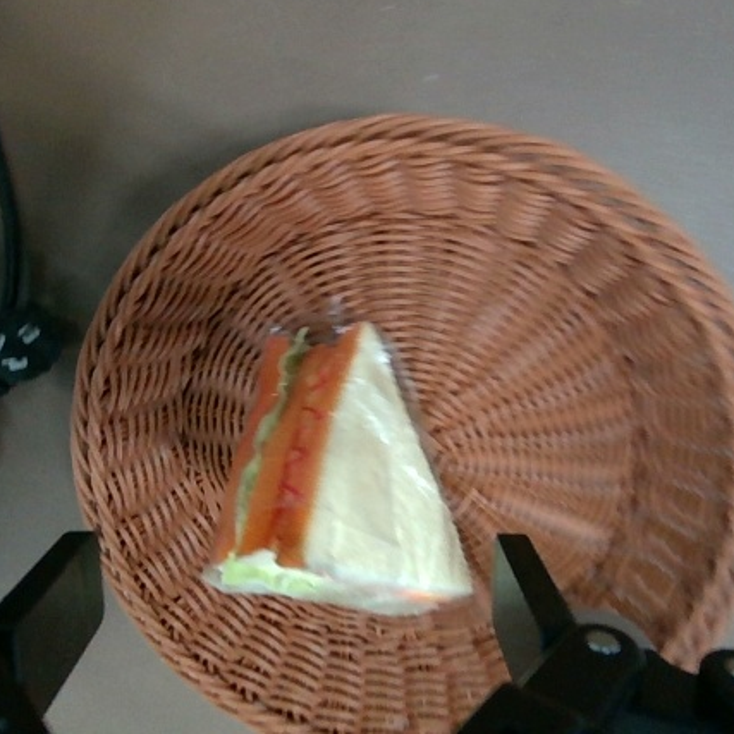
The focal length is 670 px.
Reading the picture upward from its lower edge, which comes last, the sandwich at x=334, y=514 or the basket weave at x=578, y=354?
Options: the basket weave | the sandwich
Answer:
the basket weave
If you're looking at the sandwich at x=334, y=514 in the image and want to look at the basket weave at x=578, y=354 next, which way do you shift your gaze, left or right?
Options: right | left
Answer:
right
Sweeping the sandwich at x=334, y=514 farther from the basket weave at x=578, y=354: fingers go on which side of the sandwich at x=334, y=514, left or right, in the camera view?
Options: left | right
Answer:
right
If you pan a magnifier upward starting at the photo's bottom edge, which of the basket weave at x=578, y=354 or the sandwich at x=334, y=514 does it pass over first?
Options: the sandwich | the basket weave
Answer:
the sandwich
